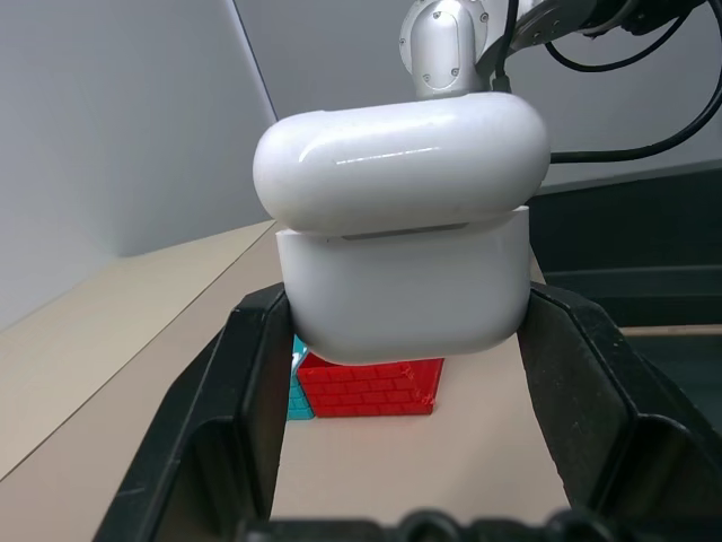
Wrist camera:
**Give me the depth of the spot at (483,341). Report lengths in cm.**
It's roughly 8.7 centimeters from the lens.

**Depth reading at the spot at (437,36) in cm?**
Approximately 30.1 centimeters.

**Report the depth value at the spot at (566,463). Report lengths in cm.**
Around 7.3 centimeters.

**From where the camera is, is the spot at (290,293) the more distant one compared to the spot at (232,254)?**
no

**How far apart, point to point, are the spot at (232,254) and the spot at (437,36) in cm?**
Somewhere around 44.8 centimeters.

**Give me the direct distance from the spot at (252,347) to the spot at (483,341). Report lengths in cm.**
4.4 centimeters

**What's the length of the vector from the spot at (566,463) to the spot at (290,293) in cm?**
5.7 centimeters or so.

